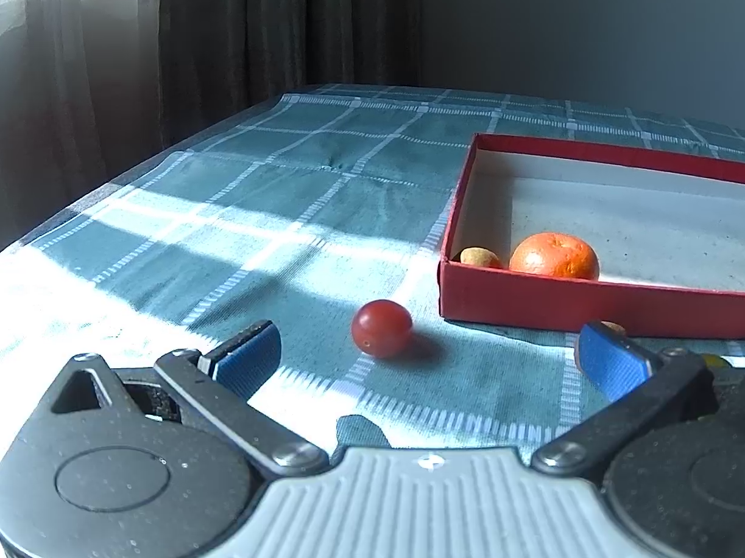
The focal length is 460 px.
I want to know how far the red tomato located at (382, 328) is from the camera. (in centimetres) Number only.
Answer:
18.4
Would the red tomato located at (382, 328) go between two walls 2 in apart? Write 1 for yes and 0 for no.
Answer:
1
